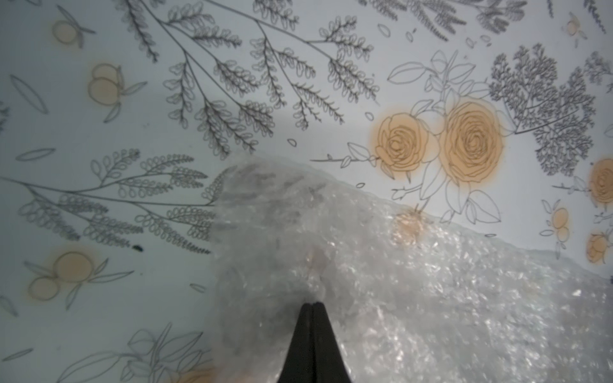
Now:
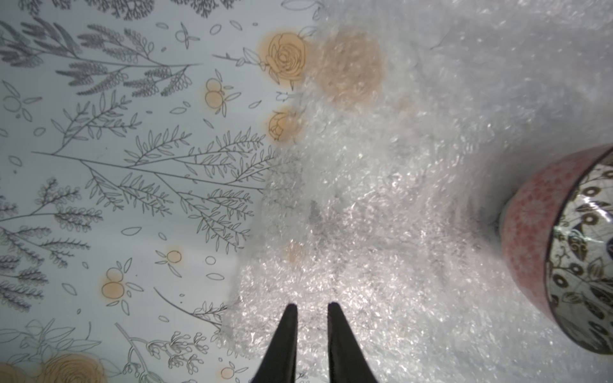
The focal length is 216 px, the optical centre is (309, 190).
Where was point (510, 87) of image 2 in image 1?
[445, 343]
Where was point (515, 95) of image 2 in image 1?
[454, 349]
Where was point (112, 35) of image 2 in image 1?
out of view
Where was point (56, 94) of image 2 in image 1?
out of view
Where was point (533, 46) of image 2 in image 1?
[465, 285]
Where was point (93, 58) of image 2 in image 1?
out of view
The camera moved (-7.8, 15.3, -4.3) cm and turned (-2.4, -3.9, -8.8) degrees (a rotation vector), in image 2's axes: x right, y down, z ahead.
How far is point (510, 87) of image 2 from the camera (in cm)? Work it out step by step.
Match in image 1: (445, 343)
Lens distortion: small, but non-square pixels can throw off triangulation
Depth by eye ≈ 15.7 cm
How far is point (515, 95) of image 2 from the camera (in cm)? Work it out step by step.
Match in image 1: (454, 349)
Lens distortion: small, but non-square pixels can throw off triangulation
Depth by eye ≈ 15.8 cm
